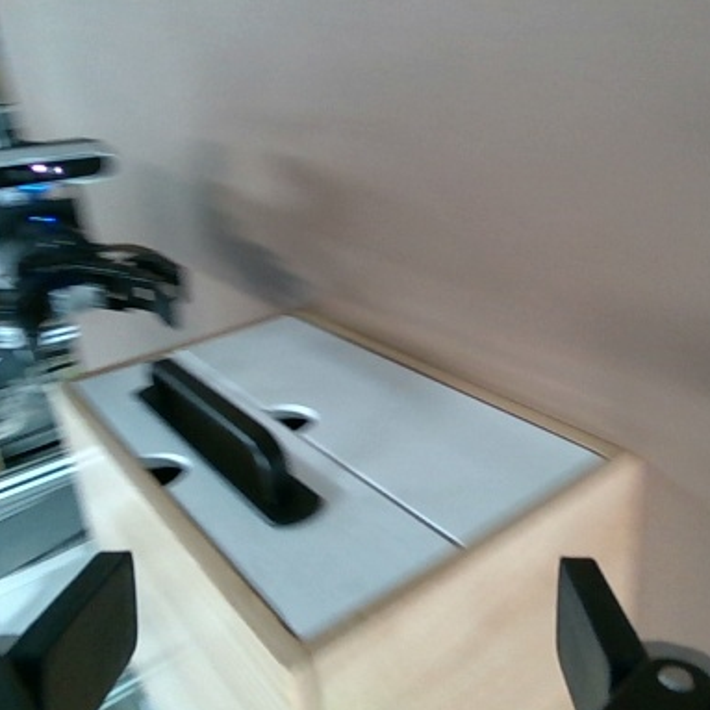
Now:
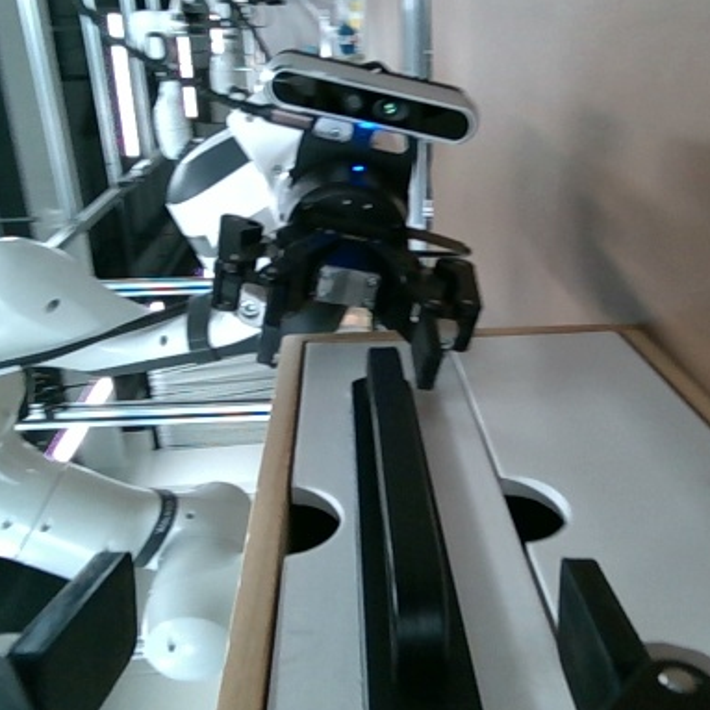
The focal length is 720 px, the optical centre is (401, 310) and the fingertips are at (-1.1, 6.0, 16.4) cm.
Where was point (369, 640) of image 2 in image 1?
[246, 494]
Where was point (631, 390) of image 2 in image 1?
[312, 343]
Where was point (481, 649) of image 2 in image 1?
[302, 476]
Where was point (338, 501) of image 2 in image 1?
[177, 455]
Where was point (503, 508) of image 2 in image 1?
[277, 423]
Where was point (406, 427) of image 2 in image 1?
[207, 389]
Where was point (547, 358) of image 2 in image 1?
[254, 342]
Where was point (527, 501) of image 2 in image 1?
[285, 419]
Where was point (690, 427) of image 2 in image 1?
[354, 352]
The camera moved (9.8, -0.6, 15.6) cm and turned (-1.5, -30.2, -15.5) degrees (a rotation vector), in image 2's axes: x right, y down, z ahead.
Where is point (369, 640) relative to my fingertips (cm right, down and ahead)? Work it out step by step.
In image 1: (246, 494)
Lens distortion: small
Without the rotation = (246, 494) rotated by (1.5, 30.2, 15.5) degrees = (588, 480)
Disparity in x = 588 - 369 = 219 px
Pixels from centre = 588 - 401 = 187 px
Depth = (focal length × move right - pixels from centre × move ahead) / disparity = (720 × 9.8 - 187 × 15.6) / 219 = (7056 - 2917.2) / 219 = 4138.8 / 219 = 18.9 cm
Right of the camera = (x - centre x) × depth / focal length = (369 - 401) × 18.9 / 720 = -0.8 cm
Down from the camera = (y - centre y) × depth / focal length = (640 - 310) × 18.9 / 720 = 8.7 cm
From the fingertips = (right, down, depth) - fingertips = (-0.8, 8.7, 18.9) - (-1.1, 6.0, 16.4) = (0.3, 2.7, 2.5) cm
Between the fingers? no
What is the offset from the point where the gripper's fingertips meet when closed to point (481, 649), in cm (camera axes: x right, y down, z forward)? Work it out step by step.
In image 1: (302, 476)
Lens distortion: small
Without the rotation = (302, 476) rotated by (1.5, 30.2, 15.5) degrees = (649, 484)
Disparity in x = 649 - 481 = 168 px
Pixels from centre = 649 - 401 = 248 px
Depth = (focal length × move right - pixels from centre × move ahead) / disparity = (720 × 9.8 - 248 × 15.6) / 168 = (7056 - 3868.8) / 168 = 3187.2 / 168 = 19.0 cm
Right of the camera = (x - centre x) × depth / focal length = (481 - 401) × 19.0 / 720 = 2.1 cm
Down from the camera = (y - centre y) × depth / focal length = (649 - 310) × 19.0 / 720 = 8.9 cm
From the fingertips = (right, down, depth) - fingertips = (2.1, 8.9, 19.0) - (-1.1, 6.0, 16.4) = (3.2, 2.9, 2.6) cm
Between the fingers? no
